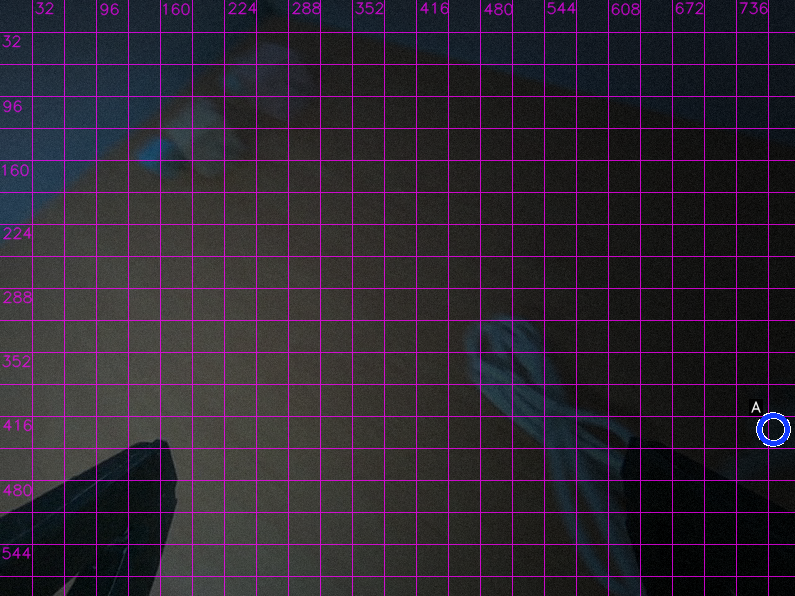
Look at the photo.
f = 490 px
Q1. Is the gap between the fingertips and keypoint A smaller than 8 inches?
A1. No

